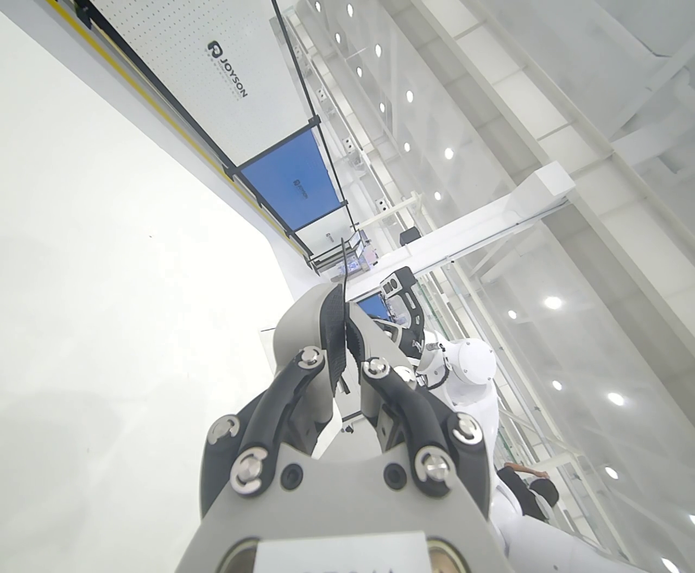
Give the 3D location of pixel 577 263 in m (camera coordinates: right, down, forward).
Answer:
(2.504, -0.259, 2.517)

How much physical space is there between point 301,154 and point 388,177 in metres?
3.187

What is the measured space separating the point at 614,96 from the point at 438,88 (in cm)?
189.0

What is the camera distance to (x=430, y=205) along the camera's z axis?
14.407ft

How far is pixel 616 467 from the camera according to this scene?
305.8 centimetres

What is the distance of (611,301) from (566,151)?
1511mm

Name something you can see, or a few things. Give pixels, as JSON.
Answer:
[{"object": "zip tie", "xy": [345, 260]}]

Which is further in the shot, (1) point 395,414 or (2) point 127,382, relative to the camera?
(2) point 127,382

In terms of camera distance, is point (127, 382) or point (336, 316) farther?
point (127, 382)

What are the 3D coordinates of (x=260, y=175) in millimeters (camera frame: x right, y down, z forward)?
(-650, -952, 2026)

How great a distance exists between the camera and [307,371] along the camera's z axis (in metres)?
0.084

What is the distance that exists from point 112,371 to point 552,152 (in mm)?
3265

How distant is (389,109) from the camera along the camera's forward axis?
4380mm

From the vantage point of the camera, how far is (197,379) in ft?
0.888

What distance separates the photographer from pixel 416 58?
333.6 cm

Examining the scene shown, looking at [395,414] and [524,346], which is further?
[524,346]

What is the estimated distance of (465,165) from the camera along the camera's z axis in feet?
10.974

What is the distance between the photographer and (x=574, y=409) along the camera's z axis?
336.3 centimetres
